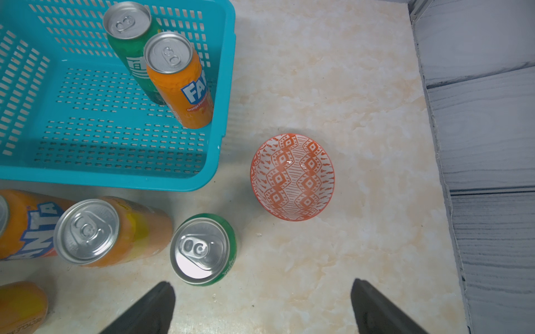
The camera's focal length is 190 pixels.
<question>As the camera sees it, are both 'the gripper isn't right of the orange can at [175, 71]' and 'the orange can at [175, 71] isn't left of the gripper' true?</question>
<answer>No.</answer>
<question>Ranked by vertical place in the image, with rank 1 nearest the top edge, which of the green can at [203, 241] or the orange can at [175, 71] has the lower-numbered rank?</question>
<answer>The orange can.</answer>
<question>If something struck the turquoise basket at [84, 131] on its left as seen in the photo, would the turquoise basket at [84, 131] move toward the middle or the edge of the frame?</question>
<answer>The middle.</answer>
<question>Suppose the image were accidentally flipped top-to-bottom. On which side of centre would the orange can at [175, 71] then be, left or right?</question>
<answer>Left.</answer>
